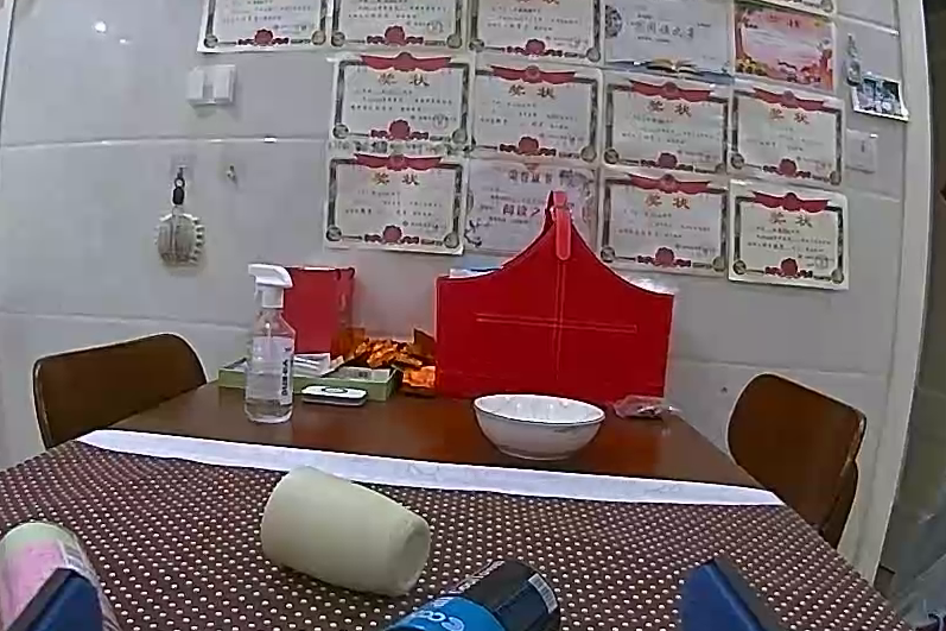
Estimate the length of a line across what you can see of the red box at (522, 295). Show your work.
Physical span ≈ 41.8 cm
Edges: (435, 290), (674, 304)
Apparent span = √((674 − 435)² + (304 − 290)²) = 239 px
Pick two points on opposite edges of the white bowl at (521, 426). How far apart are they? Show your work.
Physical span ≈ 14.9 cm
Edges: (480, 426), (600, 426)
Apparent span = 600 − 480 = 120 px
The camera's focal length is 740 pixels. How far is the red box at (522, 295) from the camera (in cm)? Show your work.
Depth = focal length × physical span ÷ apparent span = 740 × 41.8 ÷ 239 = 129.4 cm
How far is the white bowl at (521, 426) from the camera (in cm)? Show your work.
Depth = focal length × physical span ÷ apparent span = 740 × 14.9 ÷ 120 = 91.9 cm
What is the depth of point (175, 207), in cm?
150.3
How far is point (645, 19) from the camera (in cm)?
132.2
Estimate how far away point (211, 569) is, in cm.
53.1
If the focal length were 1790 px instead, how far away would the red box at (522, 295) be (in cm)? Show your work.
Depth = focal length × physical span ÷ apparent span = 1790 × 41.8 ÷ 239 = 313.1 cm
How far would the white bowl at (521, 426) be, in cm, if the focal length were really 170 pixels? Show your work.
Depth = focal length × physical span ÷ apparent span = 170 × 14.9 ÷ 120 = 21.1 cm
